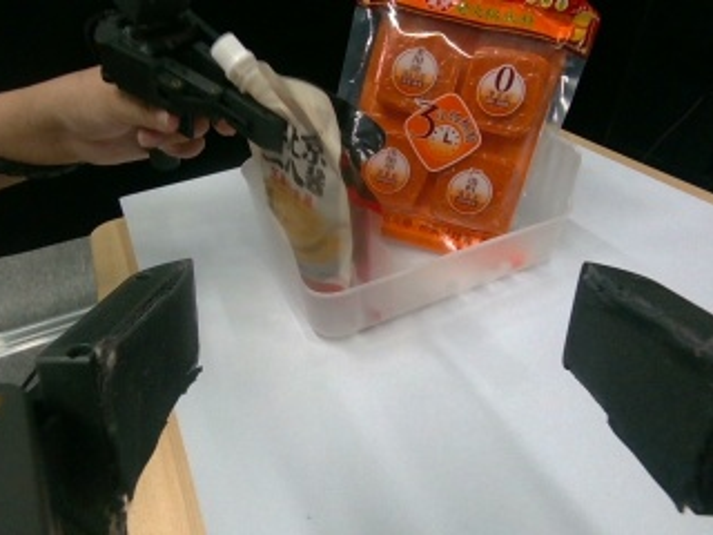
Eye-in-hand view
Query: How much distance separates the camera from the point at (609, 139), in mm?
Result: 1549
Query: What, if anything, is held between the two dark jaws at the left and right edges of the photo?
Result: Nothing is held between the two dark jaws.
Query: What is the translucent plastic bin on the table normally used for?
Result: It is normally used for storing or carrying items.
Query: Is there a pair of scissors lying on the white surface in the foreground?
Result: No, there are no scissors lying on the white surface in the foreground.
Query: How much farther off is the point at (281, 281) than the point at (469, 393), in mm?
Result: 94
